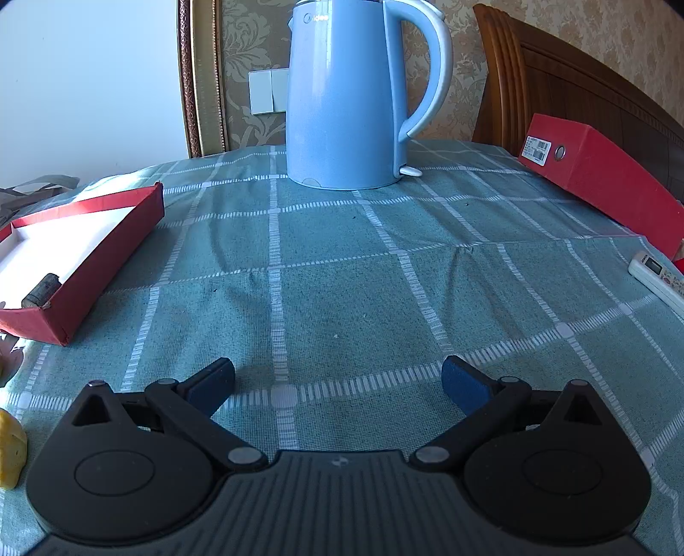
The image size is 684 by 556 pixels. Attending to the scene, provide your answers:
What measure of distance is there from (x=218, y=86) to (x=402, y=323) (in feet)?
1.850

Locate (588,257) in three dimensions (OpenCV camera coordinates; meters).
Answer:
(0.242, -0.029, 0.244)

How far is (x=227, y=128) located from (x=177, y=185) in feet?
0.756

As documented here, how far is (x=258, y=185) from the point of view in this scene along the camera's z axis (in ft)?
1.181

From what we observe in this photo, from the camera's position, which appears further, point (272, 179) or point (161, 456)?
point (272, 179)

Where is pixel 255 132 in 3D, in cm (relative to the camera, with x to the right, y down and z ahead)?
(-17.2, -30.5, 56.2)

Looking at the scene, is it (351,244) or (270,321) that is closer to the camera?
(270,321)

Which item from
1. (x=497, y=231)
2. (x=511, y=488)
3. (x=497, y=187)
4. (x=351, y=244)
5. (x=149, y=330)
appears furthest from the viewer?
(x=497, y=187)

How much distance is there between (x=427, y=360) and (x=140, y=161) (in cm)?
72.8

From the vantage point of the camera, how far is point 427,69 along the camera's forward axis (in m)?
0.567

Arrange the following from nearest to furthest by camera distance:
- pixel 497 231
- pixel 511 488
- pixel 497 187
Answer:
pixel 511 488 < pixel 497 231 < pixel 497 187

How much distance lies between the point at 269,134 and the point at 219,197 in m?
0.313

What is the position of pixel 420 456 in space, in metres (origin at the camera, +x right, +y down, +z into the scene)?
(0.016, 0.034, 0.056)

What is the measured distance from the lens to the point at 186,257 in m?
0.240

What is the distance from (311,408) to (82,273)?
18.1 cm

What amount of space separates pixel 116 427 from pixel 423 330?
0.523 feet

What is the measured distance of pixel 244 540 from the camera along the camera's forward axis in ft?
0.115

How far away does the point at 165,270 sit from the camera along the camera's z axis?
22.5 cm

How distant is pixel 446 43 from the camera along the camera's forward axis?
0.236m

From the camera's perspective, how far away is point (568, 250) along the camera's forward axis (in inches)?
9.80

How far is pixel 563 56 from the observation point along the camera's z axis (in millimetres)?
541

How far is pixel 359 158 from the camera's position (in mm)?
329

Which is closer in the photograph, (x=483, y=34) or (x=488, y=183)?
(x=488, y=183)
